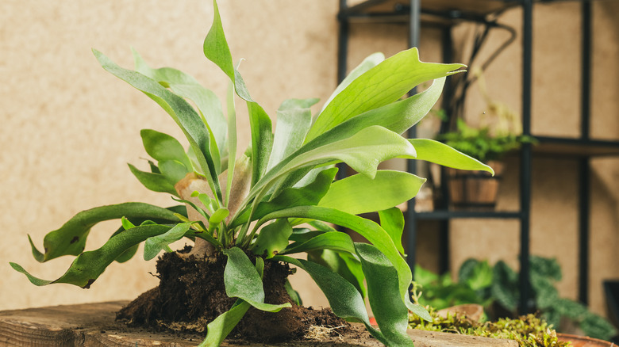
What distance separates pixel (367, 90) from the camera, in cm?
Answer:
Approximately 104.2 centimeters.
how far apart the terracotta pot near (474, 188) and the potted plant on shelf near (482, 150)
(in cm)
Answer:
Approximately 8.1 centimeters.
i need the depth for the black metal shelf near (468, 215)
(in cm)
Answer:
Approximately 179.0 centimeters.
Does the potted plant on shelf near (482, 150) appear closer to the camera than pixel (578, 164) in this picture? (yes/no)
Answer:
Yes.
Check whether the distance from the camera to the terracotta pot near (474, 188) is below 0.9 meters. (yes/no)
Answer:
No.
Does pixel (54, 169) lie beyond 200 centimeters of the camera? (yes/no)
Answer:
No.
